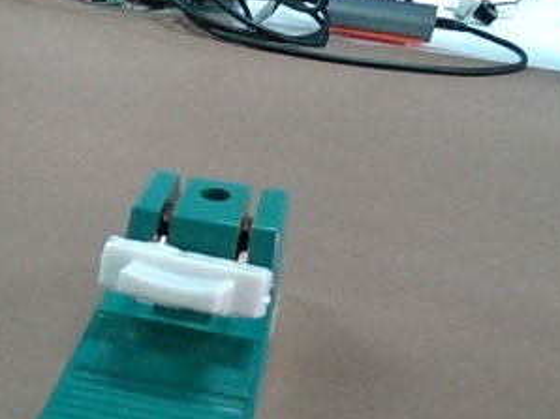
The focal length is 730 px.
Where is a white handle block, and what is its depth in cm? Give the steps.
Position in the image: (149, 271)
Edge pixels: (102, 261), (269, 298)
Span in pixels = √((269 - 102)² + (298 - 261)²) = 171 px
True span ≈ 3.9 cm
Distance = focal length · true span / span in pixels = 730 · 3.9 / 171 = 16.6 cm
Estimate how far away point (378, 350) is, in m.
0.230
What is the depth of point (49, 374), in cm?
20.7
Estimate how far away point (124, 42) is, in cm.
53.1
